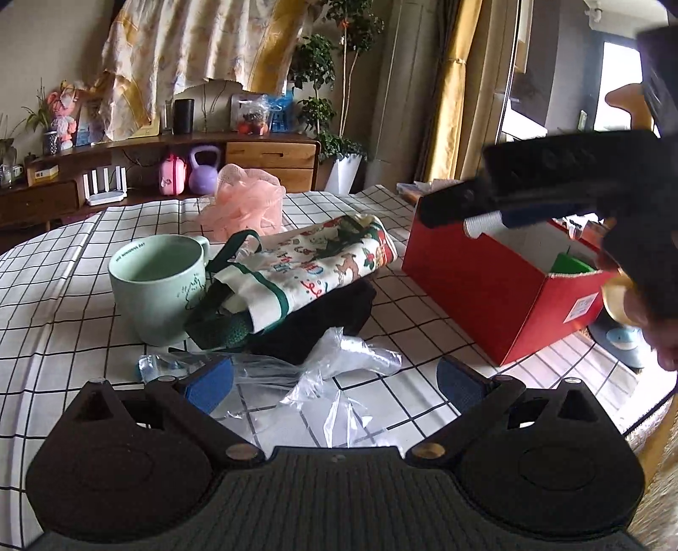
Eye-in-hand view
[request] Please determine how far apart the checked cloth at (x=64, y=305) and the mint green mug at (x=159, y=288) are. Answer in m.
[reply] around 0.178 meters
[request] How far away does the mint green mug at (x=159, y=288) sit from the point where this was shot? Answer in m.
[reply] around 0.202 meters
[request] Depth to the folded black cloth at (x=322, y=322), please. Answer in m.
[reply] around 0.249 meters
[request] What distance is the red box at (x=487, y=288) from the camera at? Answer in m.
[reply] around 0.288 meters
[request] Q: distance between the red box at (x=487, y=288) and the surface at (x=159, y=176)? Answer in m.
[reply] around 1.600 meters
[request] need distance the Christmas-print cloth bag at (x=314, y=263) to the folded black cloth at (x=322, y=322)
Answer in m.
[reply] around 0.047 meters
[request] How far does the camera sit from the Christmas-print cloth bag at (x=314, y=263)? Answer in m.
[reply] around 0.249 meters
